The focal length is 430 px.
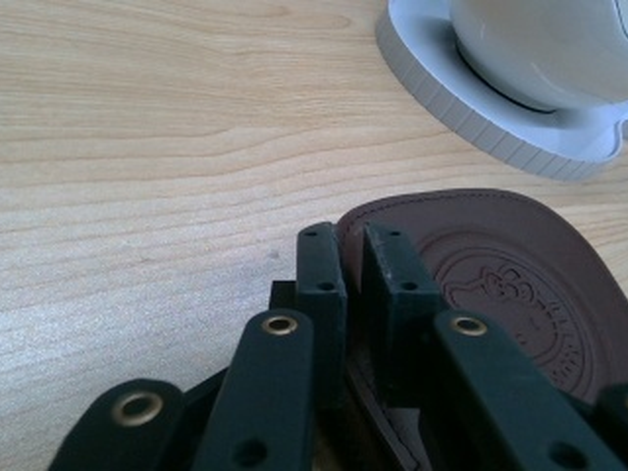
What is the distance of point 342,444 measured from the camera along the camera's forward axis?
0.088 metres

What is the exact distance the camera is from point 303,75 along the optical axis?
0.200m

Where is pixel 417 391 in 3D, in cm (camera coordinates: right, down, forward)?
(1.9, 2.9, 7.9)

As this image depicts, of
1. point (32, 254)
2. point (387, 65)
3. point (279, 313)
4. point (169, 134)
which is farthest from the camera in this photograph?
point (387, 65)

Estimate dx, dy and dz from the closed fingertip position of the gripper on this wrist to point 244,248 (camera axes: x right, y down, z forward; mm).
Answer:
(-29, -4, 18)

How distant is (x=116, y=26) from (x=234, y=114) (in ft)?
0.202

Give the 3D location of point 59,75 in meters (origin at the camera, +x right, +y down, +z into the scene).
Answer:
(-0.087, -0.055, 0.144)

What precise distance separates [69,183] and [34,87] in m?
0.042

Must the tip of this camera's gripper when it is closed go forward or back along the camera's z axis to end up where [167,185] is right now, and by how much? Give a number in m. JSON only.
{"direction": "forward", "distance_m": 0.021}

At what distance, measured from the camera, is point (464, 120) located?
218mm

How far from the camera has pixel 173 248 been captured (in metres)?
0.123

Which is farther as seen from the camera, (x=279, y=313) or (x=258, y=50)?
(x=258, y=50)

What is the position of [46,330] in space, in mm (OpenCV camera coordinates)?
(-63, 22, 98)

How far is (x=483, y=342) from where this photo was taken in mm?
66

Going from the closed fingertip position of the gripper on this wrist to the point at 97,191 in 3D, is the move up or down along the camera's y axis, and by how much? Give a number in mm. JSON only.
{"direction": "up", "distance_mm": 21}

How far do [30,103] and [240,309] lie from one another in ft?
0.309

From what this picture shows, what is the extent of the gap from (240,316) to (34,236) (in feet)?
0.190

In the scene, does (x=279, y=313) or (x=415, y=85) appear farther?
(x=415, y=85)

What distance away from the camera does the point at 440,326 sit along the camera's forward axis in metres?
0.070

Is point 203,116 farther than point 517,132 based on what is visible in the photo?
No

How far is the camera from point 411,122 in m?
0.213

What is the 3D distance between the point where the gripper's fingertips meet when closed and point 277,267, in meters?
0.027

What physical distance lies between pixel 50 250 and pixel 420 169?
148 mm

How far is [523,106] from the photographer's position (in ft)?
0.787

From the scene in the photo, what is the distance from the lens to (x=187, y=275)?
4.71 inches

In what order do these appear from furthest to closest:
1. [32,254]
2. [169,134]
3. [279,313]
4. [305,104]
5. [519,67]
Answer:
1. [519,67]
2. [305,104]
3. [169,134]
4. [32,254]
5. [279,313]

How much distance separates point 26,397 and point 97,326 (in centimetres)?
2.0
